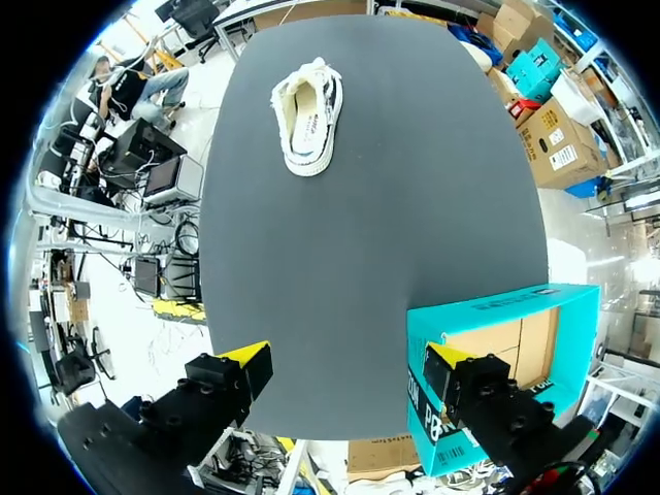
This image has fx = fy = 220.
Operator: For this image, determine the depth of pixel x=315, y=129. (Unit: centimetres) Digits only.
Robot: 29.6
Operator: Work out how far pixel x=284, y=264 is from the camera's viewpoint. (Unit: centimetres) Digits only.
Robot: 32.8
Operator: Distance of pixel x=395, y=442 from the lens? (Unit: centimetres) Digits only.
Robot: 41.9
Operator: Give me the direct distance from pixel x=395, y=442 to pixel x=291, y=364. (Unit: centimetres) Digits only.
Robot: 39.8
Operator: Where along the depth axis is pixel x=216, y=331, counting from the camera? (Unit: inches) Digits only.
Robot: 12.9
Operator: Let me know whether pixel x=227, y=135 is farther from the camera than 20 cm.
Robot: Yes
